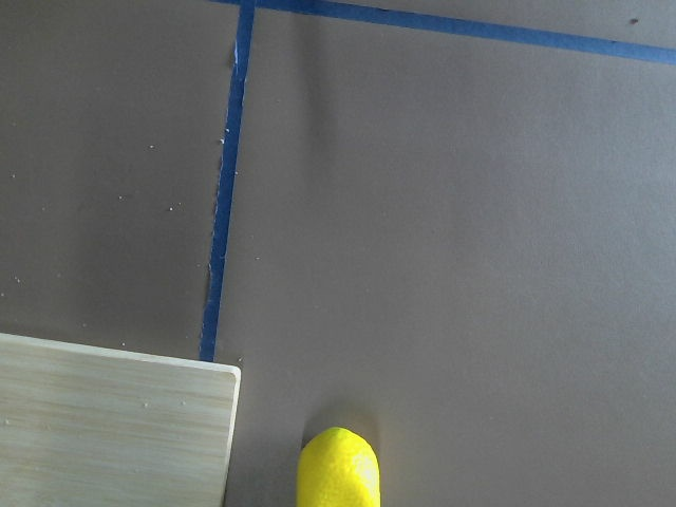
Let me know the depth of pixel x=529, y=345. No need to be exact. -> 0.33 meters.
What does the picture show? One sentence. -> A grey-brown surface with blue tape lines, part of a pale board at the lower left, and a rounded yellow object at the bottom edge.
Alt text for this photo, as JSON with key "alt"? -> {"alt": "A yellow object and the corner of a pale board on a grey-brown surface marked with blue tape"}
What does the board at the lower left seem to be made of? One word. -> Wood
